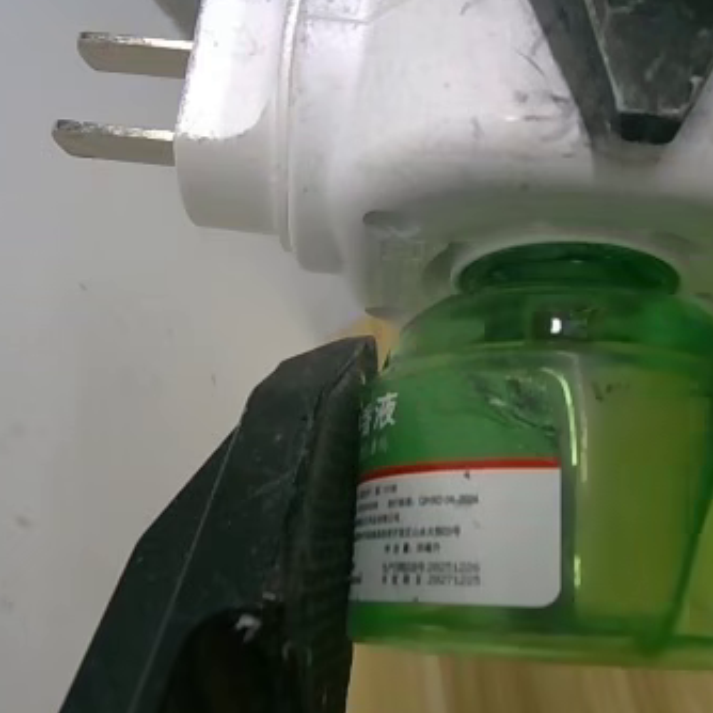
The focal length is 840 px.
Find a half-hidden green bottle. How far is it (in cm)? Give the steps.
Location: (573, 496)
Endpoints: (569, 659), (590, 244)
Size in pixels = √((590 - 569)² + (659 - 244)²) = 416 px
True size ≈ 3.6 cm
Distance = focal length × true size / size in pixels = 840 × 3.6 / 416 = 7.3 cm
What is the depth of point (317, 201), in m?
0.084
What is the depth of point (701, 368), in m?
0.073
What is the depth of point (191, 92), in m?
0.085
